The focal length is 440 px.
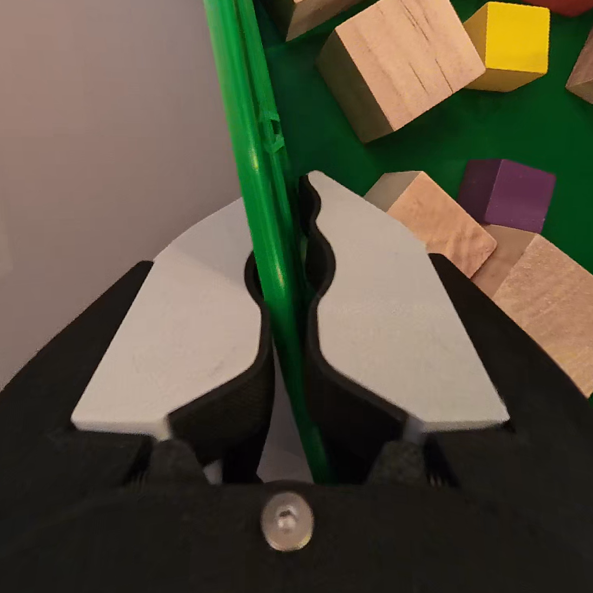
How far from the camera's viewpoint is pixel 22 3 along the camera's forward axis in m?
0.15

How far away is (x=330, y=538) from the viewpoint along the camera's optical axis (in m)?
0.05

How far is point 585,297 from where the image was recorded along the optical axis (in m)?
0.15

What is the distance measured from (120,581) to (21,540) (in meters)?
0.01

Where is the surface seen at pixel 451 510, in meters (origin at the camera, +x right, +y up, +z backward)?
(0.018, -0.023, -0.056)

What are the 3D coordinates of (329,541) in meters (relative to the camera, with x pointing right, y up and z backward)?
(0.003, -0.025, -0.053)

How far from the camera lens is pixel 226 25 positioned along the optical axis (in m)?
0.08

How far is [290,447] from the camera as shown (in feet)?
0.69

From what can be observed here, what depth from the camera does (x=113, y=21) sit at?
0.15 meters

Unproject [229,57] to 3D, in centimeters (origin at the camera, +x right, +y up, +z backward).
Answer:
(-1.3, 4.8, -7.8)

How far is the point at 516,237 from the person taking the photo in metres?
0.15

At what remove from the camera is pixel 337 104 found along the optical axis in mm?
166

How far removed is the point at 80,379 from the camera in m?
0.07
